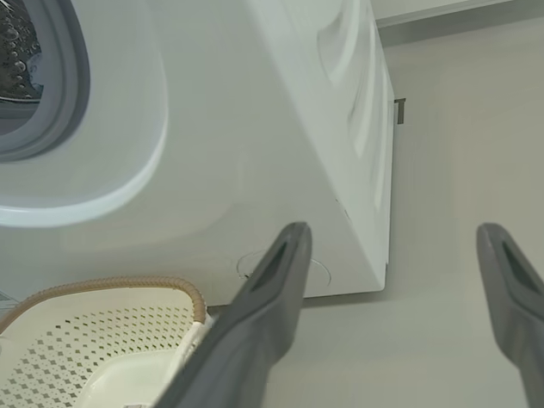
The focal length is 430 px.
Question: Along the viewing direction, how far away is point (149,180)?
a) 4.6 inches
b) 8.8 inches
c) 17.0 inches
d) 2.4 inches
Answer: c

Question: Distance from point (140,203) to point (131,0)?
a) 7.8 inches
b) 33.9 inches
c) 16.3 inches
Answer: a

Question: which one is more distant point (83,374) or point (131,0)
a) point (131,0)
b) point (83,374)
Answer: b

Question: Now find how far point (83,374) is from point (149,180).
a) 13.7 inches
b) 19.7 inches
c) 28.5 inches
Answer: a

